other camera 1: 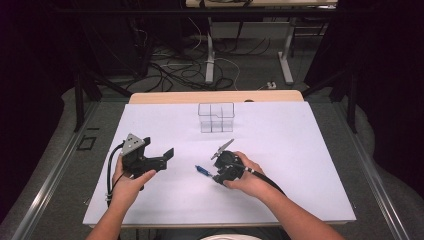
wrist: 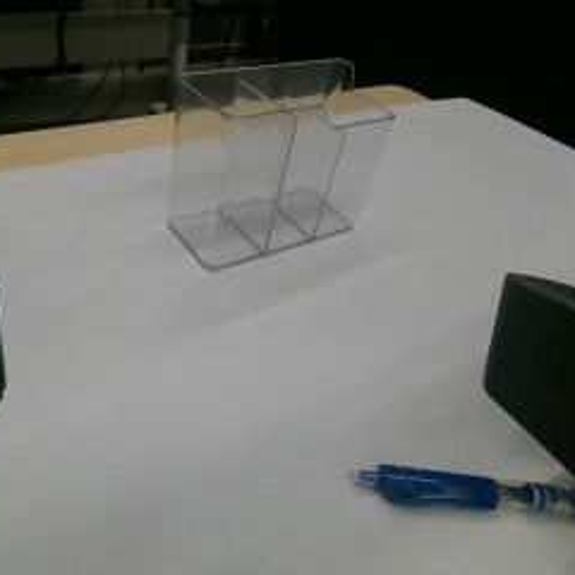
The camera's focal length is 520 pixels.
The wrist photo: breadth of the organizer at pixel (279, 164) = 5.3 in
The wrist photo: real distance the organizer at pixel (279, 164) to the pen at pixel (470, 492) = 7.4 in
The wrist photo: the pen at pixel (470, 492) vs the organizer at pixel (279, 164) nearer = The pen
